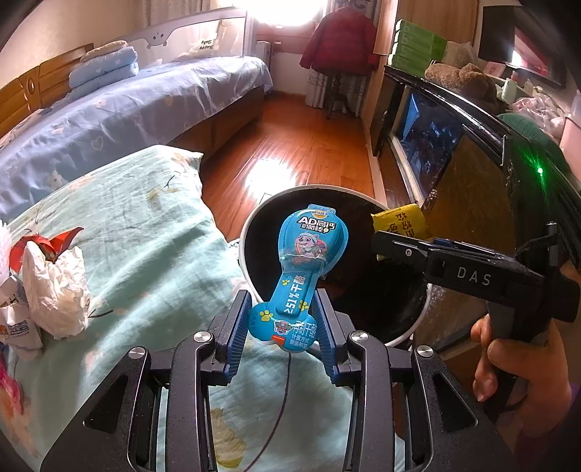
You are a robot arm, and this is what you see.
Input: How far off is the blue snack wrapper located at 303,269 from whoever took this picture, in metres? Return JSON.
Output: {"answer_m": 0.125}
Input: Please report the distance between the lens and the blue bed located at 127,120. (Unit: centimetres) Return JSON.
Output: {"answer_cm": 44.4}
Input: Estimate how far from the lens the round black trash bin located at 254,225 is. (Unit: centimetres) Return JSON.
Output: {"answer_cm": 22.4}
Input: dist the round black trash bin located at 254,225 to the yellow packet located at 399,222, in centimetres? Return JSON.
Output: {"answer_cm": 13.7}
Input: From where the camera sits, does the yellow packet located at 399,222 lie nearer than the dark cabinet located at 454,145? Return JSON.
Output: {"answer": true}
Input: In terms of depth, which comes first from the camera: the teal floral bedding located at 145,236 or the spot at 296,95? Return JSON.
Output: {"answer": "teal floral bedding located at 145,236"}
